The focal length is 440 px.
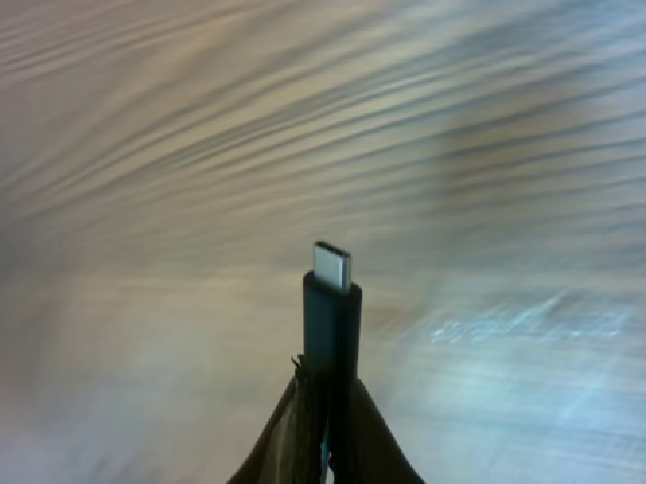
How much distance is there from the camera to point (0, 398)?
0.423m

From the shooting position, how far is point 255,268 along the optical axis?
0.793 ft

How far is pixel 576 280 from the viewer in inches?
6.78

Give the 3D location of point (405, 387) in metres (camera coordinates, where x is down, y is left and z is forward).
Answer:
(0.075, -0.043, 0.224)

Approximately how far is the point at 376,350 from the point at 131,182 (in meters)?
0.172

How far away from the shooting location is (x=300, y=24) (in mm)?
189

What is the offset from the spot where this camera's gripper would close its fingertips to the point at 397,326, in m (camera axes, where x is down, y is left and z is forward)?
(0.007, -0.034, 0.120)

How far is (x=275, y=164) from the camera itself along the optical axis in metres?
0.216

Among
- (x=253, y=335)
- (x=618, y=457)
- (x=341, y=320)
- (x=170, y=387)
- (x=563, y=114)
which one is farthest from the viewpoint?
(x=170, y=387)

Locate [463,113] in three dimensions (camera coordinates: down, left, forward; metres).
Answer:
(-0.051, -0.056, 0.172)

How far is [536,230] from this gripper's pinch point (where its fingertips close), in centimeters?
12.1

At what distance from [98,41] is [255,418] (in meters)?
0.239

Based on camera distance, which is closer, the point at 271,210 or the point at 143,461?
the point at 271,210

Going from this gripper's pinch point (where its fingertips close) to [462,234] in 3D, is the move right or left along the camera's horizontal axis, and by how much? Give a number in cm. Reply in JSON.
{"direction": "right", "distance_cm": 5.7}

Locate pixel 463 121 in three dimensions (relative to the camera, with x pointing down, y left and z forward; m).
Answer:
(-0.048, -0.057, 0.173)

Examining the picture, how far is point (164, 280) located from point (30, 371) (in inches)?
8.17

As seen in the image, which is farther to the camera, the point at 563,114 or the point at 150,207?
the point at 150,207

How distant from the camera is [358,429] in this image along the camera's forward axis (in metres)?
0.069

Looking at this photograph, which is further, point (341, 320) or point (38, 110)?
point (38, 110)

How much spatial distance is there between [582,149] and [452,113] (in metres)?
0.050

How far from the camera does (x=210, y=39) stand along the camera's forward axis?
0.210 meters

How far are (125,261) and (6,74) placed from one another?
5.47 inches

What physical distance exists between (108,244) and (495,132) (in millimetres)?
243

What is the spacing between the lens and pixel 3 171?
312 mm

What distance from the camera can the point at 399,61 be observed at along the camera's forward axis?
176mm

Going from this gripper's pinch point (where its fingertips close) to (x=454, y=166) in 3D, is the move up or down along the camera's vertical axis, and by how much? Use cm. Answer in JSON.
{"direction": "up", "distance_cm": 6.6}

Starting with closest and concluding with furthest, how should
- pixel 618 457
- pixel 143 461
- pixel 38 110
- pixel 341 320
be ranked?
pixel 341 320
pixel 618 457
pixel 38 110
pixel 143 461
